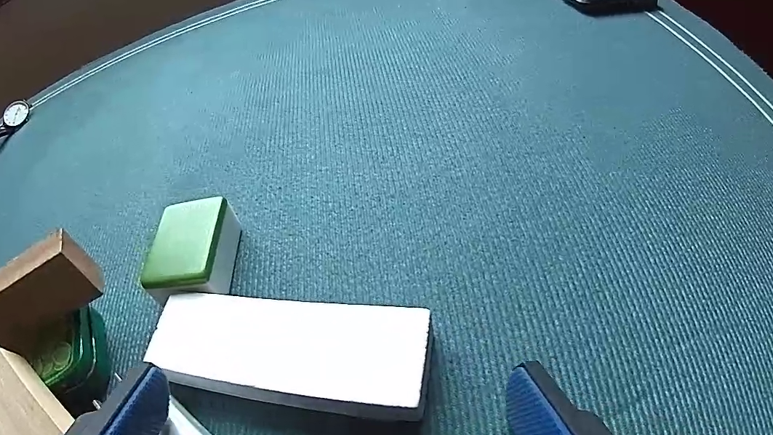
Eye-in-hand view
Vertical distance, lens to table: 5in
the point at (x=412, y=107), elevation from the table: 0in
